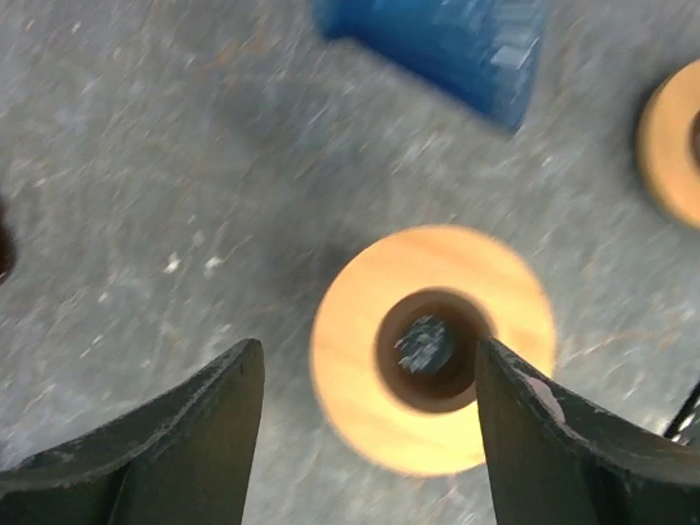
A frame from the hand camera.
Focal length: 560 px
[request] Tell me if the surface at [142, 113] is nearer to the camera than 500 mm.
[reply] yes
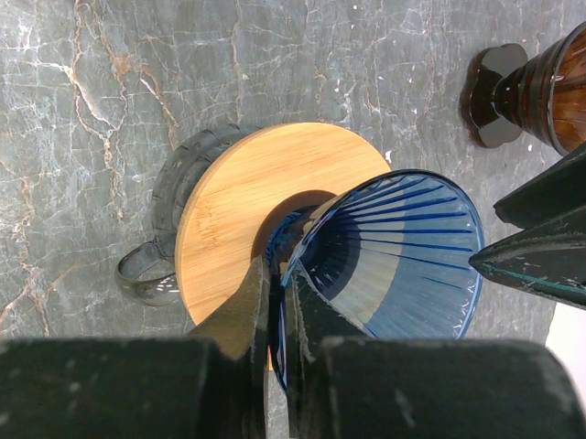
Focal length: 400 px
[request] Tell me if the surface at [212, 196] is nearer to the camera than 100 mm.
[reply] no
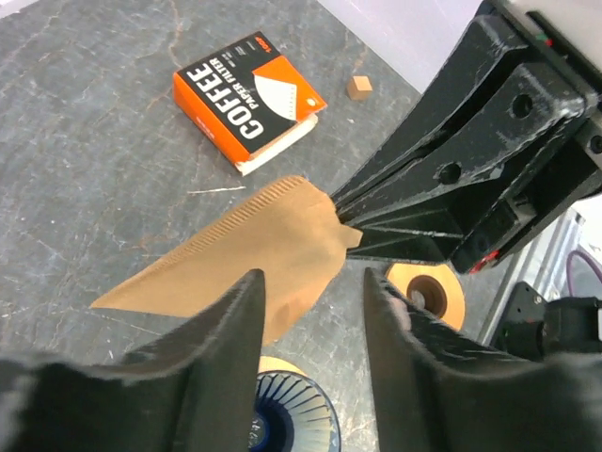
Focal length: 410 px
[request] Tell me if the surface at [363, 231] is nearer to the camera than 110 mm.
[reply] no
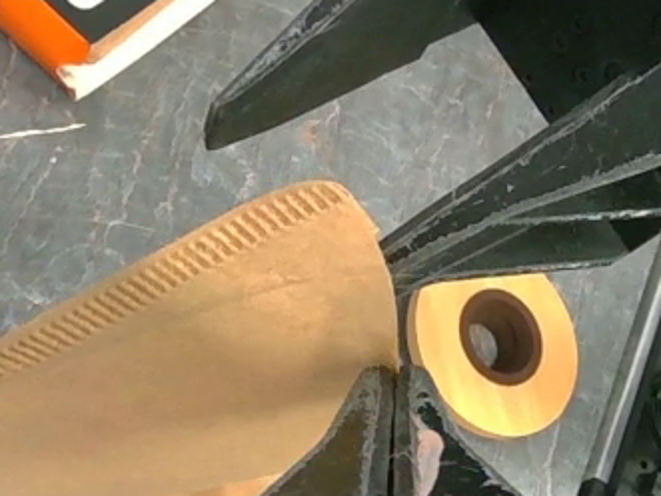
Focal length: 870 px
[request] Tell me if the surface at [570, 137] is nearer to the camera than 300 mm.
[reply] yes
